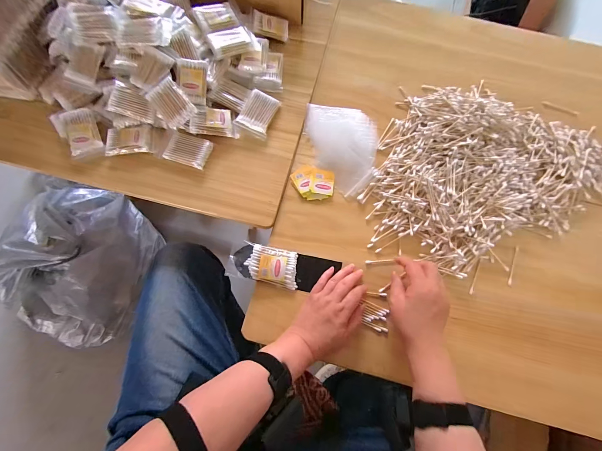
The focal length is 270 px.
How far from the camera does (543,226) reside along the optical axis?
494 mm

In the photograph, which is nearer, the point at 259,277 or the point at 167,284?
the point at 259,277

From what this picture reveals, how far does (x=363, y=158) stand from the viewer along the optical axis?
50.7 centimetres

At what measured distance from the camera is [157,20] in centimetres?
49.3

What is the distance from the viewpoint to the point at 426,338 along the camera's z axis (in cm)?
36.2

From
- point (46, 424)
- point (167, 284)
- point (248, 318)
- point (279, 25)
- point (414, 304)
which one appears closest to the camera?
point (414, 304)

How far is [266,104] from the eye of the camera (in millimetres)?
531

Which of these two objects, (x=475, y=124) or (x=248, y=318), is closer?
(x=248, y=318)

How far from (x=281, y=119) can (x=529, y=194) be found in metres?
0.47

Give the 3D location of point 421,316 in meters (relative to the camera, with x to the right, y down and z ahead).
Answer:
(0.162, 0.123, 0.369)

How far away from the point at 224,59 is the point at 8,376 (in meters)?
1.30

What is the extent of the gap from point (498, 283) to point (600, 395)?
21.7 centimetres

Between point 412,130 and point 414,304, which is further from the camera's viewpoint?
point 412,130

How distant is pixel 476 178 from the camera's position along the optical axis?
494 millimetres

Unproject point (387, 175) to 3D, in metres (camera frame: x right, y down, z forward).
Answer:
(0.159, -0.091, 0.503)

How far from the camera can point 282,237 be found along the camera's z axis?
1.555 ft

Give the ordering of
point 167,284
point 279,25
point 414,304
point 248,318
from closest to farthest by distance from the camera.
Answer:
1. point 414,304
2. point 248,318
3. point 167,284
4. point 279,25

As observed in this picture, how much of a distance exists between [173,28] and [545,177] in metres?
0.74

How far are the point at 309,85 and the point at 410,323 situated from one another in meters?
0.48

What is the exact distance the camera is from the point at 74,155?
508mm

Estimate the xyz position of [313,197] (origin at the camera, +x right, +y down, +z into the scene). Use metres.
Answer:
(0.023, -0.050, 0.500)

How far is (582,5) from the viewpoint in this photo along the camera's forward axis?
0.99 m

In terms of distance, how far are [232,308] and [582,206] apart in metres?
0.72
